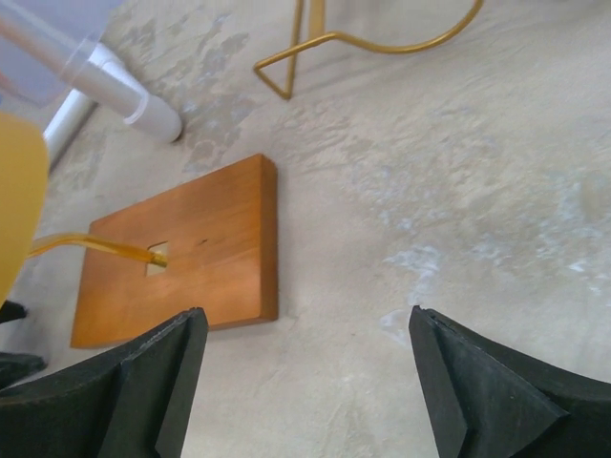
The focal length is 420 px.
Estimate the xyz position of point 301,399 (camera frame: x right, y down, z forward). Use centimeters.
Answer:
(-0.3, 10.2, 24.7)

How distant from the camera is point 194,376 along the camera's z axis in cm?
13.3

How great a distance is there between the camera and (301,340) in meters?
0.260

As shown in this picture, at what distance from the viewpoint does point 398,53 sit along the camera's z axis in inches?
11.34

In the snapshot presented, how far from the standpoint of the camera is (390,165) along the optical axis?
0.263 meters

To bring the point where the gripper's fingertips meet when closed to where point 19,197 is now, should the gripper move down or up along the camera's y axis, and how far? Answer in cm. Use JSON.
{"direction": "up", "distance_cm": 3.7}

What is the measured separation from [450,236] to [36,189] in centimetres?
19.1

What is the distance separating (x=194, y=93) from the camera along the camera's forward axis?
1.354 feet

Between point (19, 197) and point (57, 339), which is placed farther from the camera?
point (57, 339)

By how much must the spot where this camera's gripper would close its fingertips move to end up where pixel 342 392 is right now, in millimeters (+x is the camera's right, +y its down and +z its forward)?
(20, 65, 86)

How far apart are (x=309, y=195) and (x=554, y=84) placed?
0.160 m

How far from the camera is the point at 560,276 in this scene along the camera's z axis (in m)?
0.192

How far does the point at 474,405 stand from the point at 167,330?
0.080 m

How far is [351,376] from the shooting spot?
0.234m

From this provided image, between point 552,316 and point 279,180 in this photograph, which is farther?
point 279,180

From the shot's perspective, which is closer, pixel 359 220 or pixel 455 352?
pixel 455 352

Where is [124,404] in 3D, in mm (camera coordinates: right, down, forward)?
(-36, 35, 83)

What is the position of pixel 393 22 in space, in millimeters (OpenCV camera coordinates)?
(64, -149, 299)

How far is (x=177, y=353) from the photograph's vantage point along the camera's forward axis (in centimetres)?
11.5

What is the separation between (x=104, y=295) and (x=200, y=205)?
12.3cm

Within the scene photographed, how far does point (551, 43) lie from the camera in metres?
0.230

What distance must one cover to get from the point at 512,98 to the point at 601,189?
72 mm

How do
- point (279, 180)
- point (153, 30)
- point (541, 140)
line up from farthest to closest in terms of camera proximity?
point (153, 30)
point (279, 180)
point (541, 140)

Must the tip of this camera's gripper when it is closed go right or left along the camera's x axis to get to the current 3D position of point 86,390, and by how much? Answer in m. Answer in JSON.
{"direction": "left", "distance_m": 0.040}

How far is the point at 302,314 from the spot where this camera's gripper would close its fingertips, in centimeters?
12.1

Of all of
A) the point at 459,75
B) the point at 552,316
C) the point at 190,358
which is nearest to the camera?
the point at 190,358
